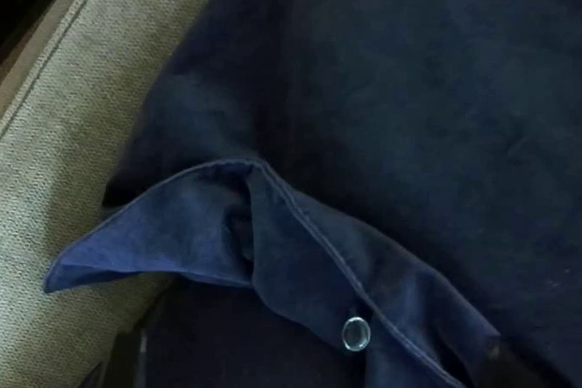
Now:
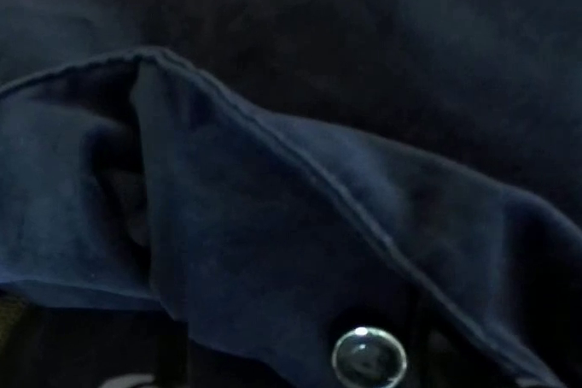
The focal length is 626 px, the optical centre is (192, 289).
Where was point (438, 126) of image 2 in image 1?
[397, 222]
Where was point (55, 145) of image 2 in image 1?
[208, 208]
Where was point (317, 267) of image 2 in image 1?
[333, 284]
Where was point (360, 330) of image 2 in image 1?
[354, 318]
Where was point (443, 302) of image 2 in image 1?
[379, 313]
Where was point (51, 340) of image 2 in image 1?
[195, 300]
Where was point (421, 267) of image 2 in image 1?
[373, 296]
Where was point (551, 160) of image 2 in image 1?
[446, 247]
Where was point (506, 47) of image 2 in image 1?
[433, 189]
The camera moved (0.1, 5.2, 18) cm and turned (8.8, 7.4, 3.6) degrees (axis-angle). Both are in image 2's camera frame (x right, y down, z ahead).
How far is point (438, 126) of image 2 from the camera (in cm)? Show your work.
Same point in image 1: (397, 222)
Lens distortion: small
With the camera's turn undone = (397, 222) rotated by (-8.8, -7.4, -3.6) degrees = (308, 309)
Parallax in y = 309 - 126 = 183 px
Pixels from centre = 309 - 289 = 20 px
Depth = (focal length * move down - pixels from centre * move ahead) / parallax = (626 * 5.2 - 20 * 18) / 183 = (3255.2 - 360) / 183 = 2895.2 / 183 = 15.8 cm
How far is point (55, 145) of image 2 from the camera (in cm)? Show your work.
Same point in image 1: (208, 208)
Lens distortion: small
With the camera's turn undone = (208, 208) rotated by (-8.8, -7.4, -3.6) degrees = (125, 306)
Parallax in y = 306 - 145 = 161 px
Pixels from centre = 306 - 289 = 17 px
Depth = (focal length * move down - pixels from centre * move ahead) / parallax = (626 * 5.2 - 17 * 18) / 161 = (3255.2 - 306) / 161 = 2949.2 / 161 = 18.3 cm
